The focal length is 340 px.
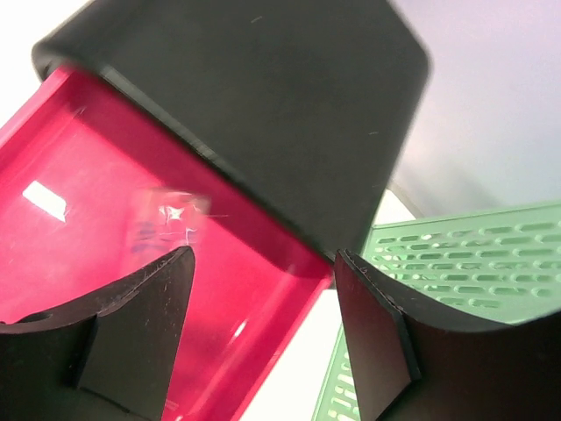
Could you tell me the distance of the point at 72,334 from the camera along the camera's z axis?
2.47 inches

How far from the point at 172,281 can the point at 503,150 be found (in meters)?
0.423

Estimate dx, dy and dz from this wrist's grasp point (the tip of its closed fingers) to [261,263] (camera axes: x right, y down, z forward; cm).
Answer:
(-0.4, 1.3, 6.7)

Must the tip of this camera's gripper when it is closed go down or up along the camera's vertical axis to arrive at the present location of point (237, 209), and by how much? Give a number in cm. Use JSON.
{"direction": "up", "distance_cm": 2.1}

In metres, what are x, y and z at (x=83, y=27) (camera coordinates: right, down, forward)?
(-0.075, -0.073, 0.132)

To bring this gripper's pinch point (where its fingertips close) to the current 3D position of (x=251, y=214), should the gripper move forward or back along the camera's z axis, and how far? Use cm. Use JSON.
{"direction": "forward", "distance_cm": 3.6}

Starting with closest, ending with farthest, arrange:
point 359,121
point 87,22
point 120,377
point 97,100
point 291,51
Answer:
point 120,377 → point 87,22 → point 97,100 → point 291,51 → point 359,121

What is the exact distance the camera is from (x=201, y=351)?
0.652ft

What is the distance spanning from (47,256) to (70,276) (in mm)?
14

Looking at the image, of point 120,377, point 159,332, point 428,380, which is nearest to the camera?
point 428,380

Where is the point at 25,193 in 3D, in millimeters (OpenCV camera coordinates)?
(-119, -11, 160)

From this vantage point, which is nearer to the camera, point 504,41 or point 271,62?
point 271,62

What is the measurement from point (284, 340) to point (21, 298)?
134mm

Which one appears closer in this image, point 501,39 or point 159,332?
point 159,332

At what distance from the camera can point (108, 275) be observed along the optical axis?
0.177 m

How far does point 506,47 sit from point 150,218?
13.71 inches

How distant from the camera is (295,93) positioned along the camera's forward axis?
0.598ft

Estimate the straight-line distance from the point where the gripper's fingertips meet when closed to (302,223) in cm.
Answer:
3.4

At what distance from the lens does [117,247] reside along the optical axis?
180 millimetres

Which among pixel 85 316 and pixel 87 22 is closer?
pixel 85 316

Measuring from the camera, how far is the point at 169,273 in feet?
0.389

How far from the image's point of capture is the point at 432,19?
32.7 centimetres

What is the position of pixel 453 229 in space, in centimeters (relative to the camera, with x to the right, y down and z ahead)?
(18.4, 1.4, 35.5)

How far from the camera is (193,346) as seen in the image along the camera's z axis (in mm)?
197

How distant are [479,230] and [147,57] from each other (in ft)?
1.071

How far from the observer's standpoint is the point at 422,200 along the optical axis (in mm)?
533
